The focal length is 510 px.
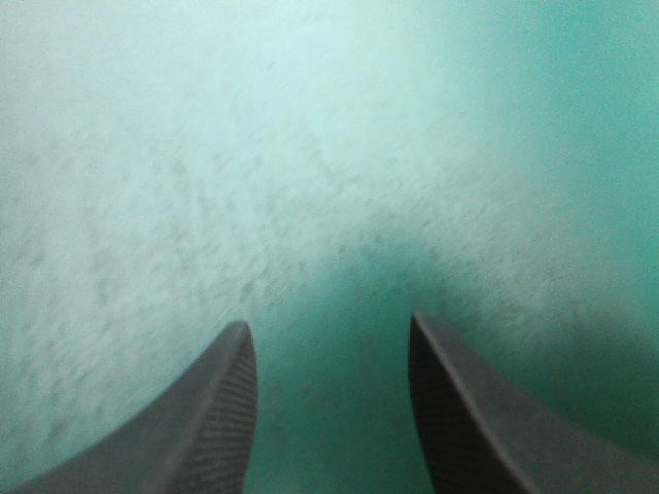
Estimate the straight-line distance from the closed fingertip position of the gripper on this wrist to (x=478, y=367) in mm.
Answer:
39

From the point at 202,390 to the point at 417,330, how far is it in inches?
1.80

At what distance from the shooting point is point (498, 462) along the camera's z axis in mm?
63

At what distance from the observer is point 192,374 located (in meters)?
0.093

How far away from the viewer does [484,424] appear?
0.073 metres

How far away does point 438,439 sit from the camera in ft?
0.319

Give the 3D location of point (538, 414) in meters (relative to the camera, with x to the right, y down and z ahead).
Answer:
(0.031, 0.028, 0.075)

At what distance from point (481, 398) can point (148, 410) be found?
53 mm

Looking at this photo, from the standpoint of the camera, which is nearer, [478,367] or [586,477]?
[586,477]

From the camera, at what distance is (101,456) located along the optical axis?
0.069m

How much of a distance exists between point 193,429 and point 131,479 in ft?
0.043

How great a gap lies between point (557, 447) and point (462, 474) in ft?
0.068

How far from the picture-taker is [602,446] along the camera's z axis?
0.217ft

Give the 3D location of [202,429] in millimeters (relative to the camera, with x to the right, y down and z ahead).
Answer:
(-19, 32, 78)

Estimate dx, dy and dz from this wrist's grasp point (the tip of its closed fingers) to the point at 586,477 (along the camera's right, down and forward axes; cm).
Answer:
(2.8, -0.3, -6.2)

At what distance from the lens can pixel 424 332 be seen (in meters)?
0.104

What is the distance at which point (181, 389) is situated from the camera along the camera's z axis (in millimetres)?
88

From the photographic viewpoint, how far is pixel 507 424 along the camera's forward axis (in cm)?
7.2

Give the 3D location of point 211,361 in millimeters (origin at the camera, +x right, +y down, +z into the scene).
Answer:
(-22, 27, 97)
